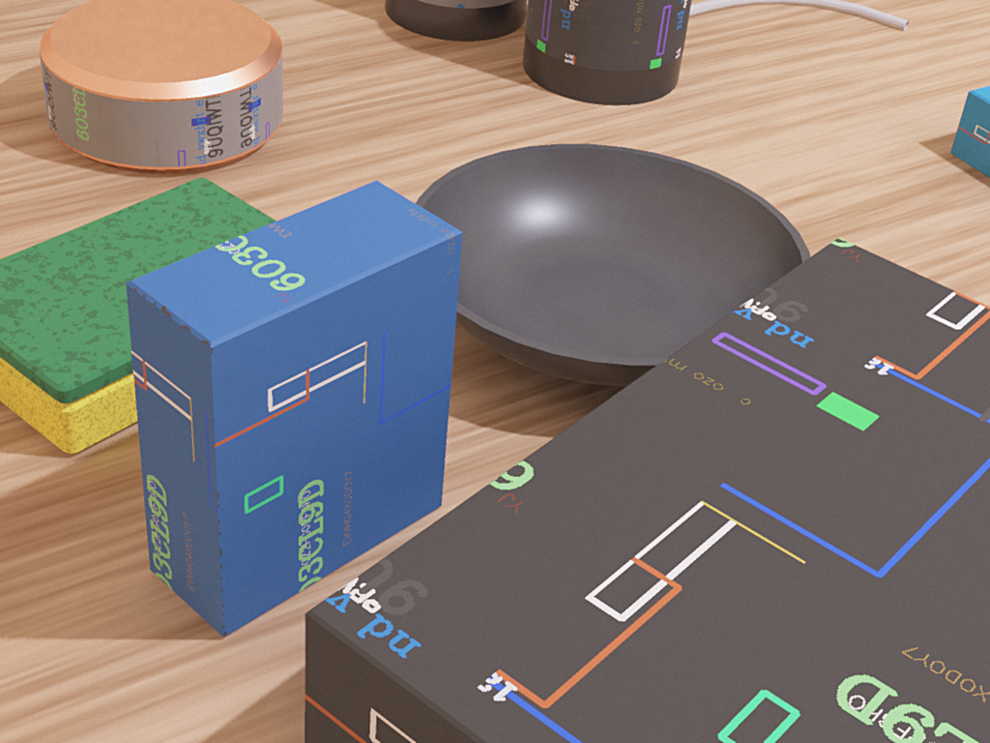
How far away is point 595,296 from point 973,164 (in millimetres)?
189

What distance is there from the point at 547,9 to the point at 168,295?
0.308 m

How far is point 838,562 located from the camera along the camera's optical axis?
312 millimetres

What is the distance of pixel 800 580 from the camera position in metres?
0.307

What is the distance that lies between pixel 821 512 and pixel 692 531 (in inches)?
1.19

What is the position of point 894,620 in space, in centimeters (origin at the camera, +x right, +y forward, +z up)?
(8.0, 30.0, -5.0)

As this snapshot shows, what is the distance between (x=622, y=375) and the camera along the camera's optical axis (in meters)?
0.413

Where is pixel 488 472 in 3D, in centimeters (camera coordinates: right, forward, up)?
(-0.2, 41.1, -2.8)

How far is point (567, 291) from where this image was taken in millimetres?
478

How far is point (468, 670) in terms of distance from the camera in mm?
281

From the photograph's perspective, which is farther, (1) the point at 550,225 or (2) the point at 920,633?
(1) the point at 550,225

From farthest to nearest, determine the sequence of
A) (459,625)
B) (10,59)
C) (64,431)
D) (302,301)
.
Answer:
(10,59), (64,431), (302,301), (459,625)

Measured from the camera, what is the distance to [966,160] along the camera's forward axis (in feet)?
1.891

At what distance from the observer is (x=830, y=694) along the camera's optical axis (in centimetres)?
28.3

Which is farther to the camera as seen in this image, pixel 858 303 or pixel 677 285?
pixel 677 285

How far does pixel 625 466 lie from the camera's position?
0.332m

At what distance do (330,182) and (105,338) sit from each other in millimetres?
144
